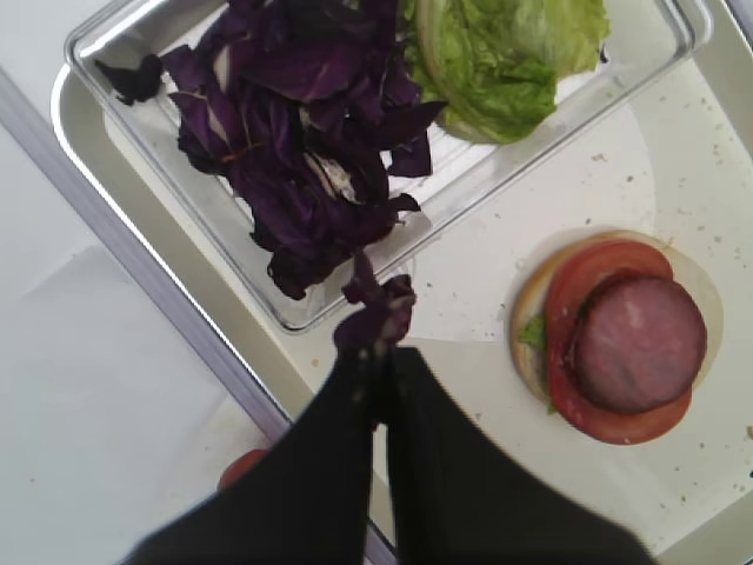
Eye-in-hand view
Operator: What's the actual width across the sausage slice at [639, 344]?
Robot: Roughly 5.6 cm.
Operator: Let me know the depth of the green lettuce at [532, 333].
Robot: 26.0 cm.
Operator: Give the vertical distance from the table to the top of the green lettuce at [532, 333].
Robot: Its top is 1.9 cm up.
